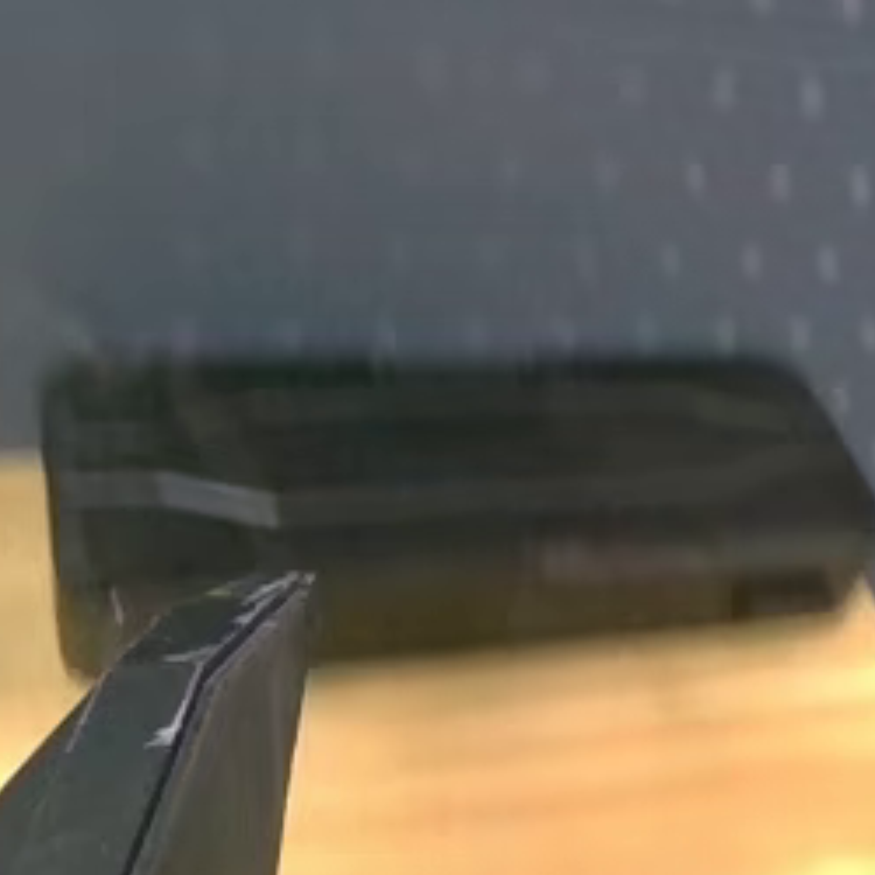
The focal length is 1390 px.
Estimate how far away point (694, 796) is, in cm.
31.5
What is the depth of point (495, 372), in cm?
35.5
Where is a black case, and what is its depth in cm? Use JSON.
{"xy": [446, 502], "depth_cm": 31.7}
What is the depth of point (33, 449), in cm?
34.3
